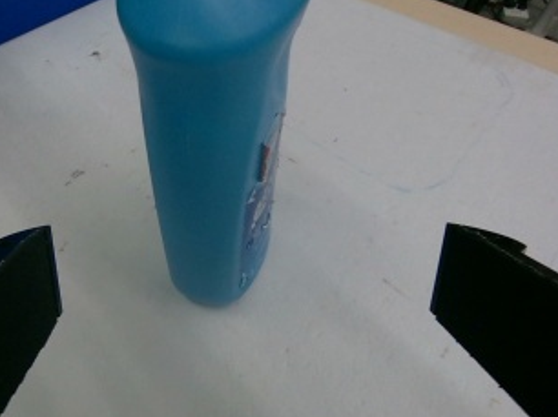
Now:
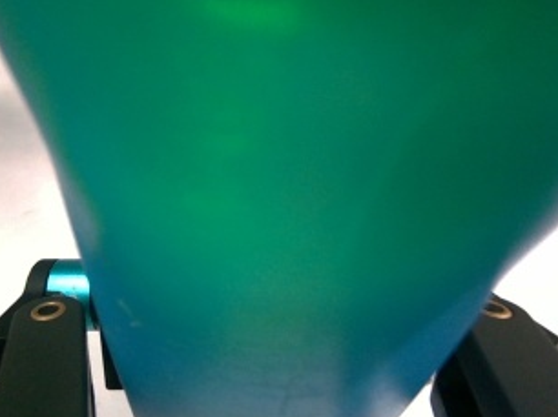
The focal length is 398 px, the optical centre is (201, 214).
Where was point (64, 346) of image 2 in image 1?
on the gripper
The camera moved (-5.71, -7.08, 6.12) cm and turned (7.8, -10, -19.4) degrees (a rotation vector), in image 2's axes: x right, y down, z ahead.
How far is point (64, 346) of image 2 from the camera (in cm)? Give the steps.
Match in image 1: it moves with the camera, so can't triangulate
Depth by eye ≈ 6.6 cm
